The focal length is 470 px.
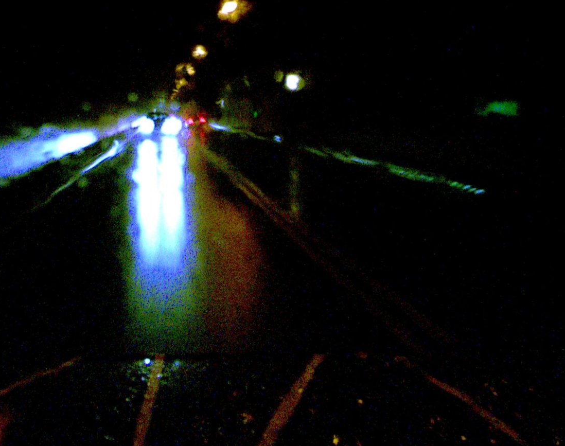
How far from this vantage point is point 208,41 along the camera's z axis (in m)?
21.4

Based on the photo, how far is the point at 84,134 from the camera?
18432 mm

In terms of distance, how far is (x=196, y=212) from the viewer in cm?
787

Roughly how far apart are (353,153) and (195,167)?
17.6ft

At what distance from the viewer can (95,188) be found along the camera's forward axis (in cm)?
993

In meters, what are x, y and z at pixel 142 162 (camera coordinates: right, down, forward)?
(-4.49, -1.86, 15.03)

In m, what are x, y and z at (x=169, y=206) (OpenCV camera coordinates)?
(-1.97, -0.25, 8.35)

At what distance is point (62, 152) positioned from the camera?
13.8 m

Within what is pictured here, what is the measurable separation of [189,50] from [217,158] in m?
10.8

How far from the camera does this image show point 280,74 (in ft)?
87.6

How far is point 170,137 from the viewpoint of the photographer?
27.2 m

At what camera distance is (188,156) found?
16584 millimetres

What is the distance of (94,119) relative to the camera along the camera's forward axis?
21825mm

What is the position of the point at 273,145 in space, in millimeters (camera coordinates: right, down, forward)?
(-304, -3470, 21864)
